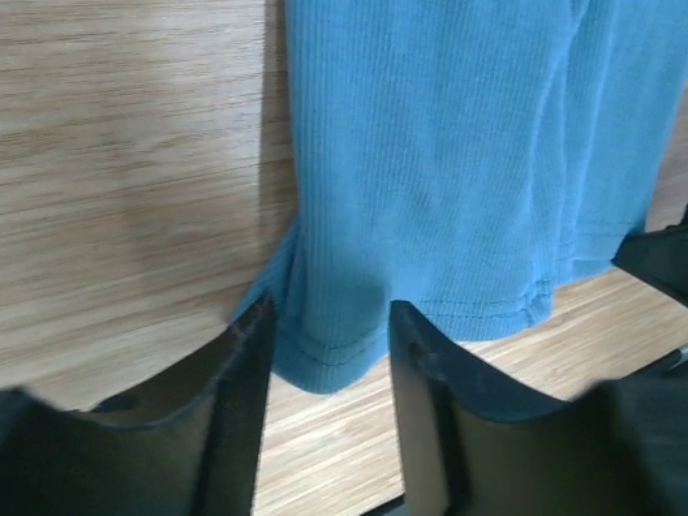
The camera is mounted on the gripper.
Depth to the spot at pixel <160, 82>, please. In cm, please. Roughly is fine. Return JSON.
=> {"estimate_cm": 12}
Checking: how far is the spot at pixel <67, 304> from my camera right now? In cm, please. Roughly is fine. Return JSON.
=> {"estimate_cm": 13}
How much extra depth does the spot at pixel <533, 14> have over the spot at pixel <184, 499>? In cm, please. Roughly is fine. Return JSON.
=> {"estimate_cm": 8}
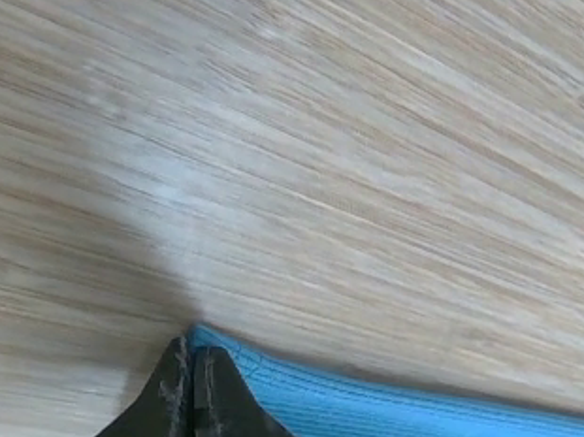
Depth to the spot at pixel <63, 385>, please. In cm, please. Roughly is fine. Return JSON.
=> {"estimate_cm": 14}
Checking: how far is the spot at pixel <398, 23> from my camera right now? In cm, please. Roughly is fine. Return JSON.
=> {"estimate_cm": 14}
